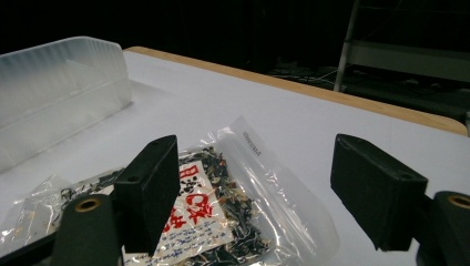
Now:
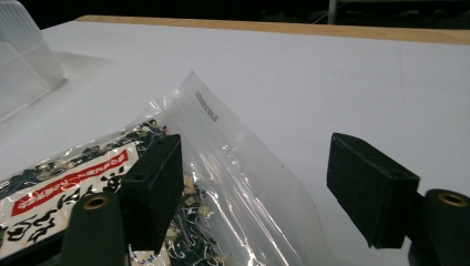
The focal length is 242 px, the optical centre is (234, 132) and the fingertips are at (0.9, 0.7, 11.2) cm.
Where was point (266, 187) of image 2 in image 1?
[297, 203]
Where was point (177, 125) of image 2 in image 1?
[230, 154]
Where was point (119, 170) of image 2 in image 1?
[193, 178]
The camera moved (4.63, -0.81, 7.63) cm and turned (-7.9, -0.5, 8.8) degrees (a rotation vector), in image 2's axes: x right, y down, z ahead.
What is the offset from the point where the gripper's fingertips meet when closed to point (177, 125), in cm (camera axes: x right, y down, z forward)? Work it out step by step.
Same point in image 1: (230, 154)
Lens distortion: small
Without the rotation = (230, 154) rotated by (7.9, 0.5, -8.8) degrees = (233, 121)
Shift in x = 233 - 177 = 56 px
Pixels from centre = 233 - 234 = -1 px
Depth = (focal length × move right - pixels from centre × move ahead) / shift = (242 × 4.63 - (-1) × 7.63) / 56 = (1120.46 - (-7.63)) / 56 = 1128.09 / 56 = 20.1 cm
Right of the camera = (x - centre x) × depth / focal length = (177 - 234) × 20.1 / 242 = -4.7 cm
Down from the camera = (y - centre y) × depth / focal length = (125 - 132) × 20.1 / 242 = -0.6 cm
Offset = (right, down, depth) - fingertips = (-4.7, -0.6, 20.1) - (0.9, 0.7, 11.2) = (-5.6, -1.3, 8.9) cm
Would closing now pinch that exact spot? no
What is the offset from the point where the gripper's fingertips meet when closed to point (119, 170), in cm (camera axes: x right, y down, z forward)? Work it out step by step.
Same point in image 1: (193, 178)
Lens distortion: small
Without the rotation = (193, 178) rotated by (7.9, 0.5, -8.8) degrees = (201, 150)
Shift in x = 201 - 119 = 82 px
Pixels from centre = 201 - 234 = -33 px
Depth = (focal length × move right - pixels from centre × move ahead) / shift = (242 × 4.63 - (-33) × 7.63) / 82 = (1120.46 - (-251.79)) / 82 = 1372.25 / 82 = 16.7 cm
Right of the camera = (x - centre x) × depth / focal length = (119 - 234) × 16.7 / 242 = -7.9 cm
Down from the camera = (y - centre y) × depth / focal length = (170 - 132) × 16.7 / 242 = 2.6 cm
Offset = (right, down, depth) - fingertips = (-7.9, 2.6, 16.7) - (0.9, 0.7, 11.2) = (-8.8, 1.9, 5.5) cm
Would closing now pinch that exact spot? no
